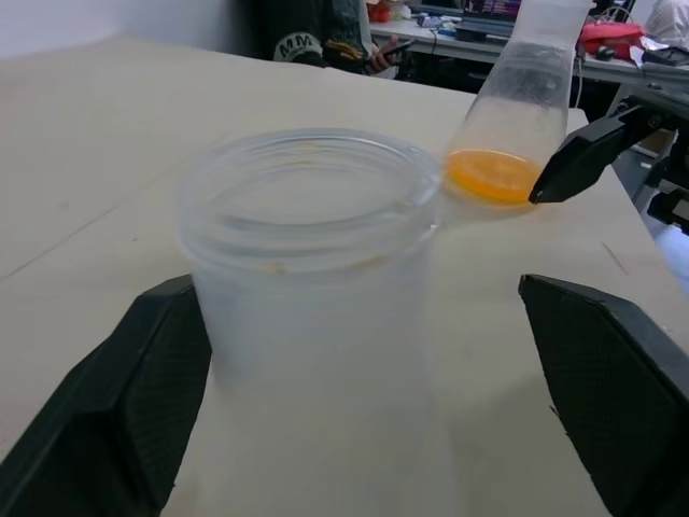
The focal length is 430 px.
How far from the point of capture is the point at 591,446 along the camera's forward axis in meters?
0.072

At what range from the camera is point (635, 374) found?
63 mm

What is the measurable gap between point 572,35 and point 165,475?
34.6 centimetres

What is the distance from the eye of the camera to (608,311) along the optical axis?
71 mm

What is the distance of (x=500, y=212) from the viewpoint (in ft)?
1.130

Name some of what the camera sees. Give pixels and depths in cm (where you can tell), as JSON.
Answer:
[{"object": "orange liquid", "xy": [494, 176], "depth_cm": 33.2}, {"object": "bottle", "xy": [313, 324]}]

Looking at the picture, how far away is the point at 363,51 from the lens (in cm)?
103.3

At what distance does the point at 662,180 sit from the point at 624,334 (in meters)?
0.213

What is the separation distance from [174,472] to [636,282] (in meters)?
0.315

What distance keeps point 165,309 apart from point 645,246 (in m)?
0.364

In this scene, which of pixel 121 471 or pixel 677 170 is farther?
pixel 677 170

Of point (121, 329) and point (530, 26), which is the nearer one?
point (121, 329)

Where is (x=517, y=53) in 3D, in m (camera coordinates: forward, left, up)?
(0.307, -0.127, 0.151)

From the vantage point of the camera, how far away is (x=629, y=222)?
0.349 m

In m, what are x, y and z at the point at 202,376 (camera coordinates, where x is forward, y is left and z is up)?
(0.081, 0.027, -0.023)

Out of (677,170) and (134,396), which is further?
(677,170)

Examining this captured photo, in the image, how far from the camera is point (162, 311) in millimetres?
71

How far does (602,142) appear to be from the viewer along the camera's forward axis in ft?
0.658
